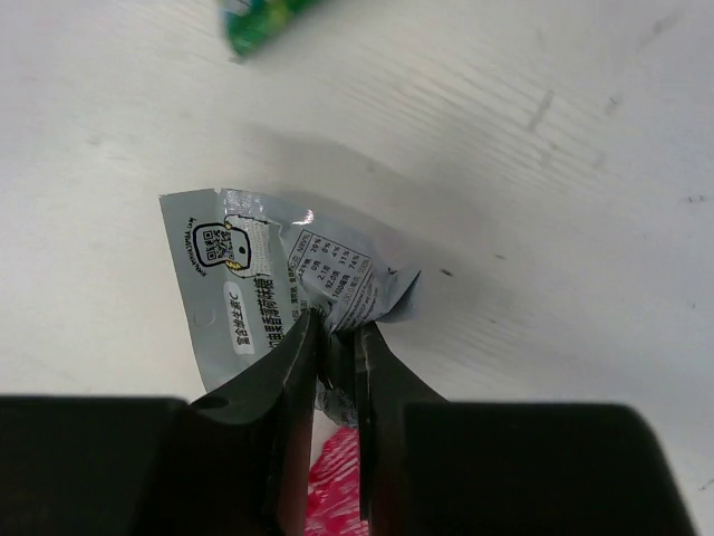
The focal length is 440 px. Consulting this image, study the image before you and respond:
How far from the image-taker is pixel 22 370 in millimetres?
240

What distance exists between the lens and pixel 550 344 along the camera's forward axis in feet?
0.590

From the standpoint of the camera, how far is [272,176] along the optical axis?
0.600ft

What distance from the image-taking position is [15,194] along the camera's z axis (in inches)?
8.27

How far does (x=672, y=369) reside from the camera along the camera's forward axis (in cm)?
17.3

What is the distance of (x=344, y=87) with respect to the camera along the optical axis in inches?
6.61

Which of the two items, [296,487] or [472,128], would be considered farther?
[472,128]

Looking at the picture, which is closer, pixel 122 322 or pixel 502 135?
pixel 502 135

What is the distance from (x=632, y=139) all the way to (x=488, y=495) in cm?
16.5

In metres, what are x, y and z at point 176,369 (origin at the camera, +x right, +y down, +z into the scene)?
(-0.091, 0.048, 0.220)

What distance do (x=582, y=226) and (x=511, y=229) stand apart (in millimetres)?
26

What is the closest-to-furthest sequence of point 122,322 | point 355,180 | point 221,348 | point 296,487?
point 296,487
point 221,348
point 355,180
point 122,322

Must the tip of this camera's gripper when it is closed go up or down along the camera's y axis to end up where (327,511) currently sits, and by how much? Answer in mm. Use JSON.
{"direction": "down", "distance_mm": 94}

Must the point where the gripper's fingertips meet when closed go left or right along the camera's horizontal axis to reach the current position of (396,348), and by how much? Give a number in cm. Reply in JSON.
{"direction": "right", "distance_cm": 2.4}

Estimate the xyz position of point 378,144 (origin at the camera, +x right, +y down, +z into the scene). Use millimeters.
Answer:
(8, -51, 171)

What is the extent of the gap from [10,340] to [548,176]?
0.281 m

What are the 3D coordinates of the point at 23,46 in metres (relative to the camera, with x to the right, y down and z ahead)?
(-0.145, -0.099, 0.188)

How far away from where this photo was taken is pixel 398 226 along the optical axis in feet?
0.586

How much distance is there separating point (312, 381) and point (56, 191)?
0.173 metres

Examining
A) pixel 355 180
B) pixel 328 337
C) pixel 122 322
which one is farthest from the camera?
pixel 122 322

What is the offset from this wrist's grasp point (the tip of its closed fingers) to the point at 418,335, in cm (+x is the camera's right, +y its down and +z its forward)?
(3.3, 1.0, 4.1)

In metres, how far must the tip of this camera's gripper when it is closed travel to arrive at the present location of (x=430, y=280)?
0.051

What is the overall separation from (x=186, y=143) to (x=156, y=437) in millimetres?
176

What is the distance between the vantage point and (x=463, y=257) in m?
0.177

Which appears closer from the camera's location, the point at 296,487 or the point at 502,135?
the point at 296,487

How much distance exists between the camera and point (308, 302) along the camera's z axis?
13.4cm

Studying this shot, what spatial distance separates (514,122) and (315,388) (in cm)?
11.8
